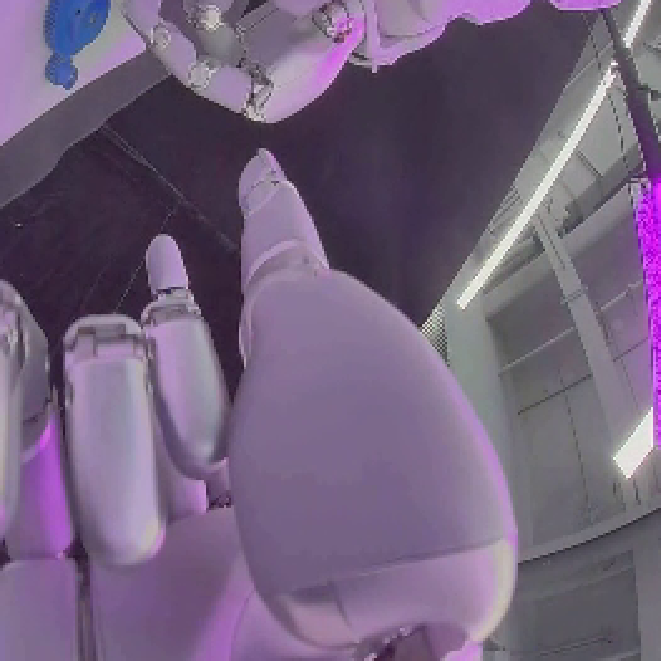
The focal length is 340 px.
Q1. Tell me the distance from the viewpoint to the point at (363, 129).
A1. 895 millimetres

Q2. how far between the point at (431, 96) and the point at (476, 317)
A2. 1934 millimetres

Q3. Could you estimate how far the point at (418, 91) is from the camera?
A3. 834 millimetres

Q4. Report the depth value at the point at (174, 142).
A4. 907 millimetres

Q5. Find the depth of the point at (488, 325).
A5. 2726 millimetres

